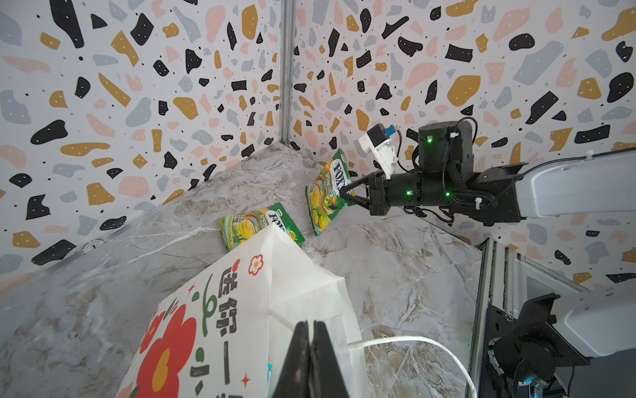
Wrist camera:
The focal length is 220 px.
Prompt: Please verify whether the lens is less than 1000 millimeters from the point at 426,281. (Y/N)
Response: Y

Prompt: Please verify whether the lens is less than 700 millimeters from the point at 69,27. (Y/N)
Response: Y

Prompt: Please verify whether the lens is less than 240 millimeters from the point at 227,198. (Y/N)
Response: N

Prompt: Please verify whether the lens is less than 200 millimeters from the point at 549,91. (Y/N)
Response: N

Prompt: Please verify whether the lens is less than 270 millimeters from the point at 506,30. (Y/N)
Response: N

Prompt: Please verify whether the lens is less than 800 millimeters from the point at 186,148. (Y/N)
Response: Y

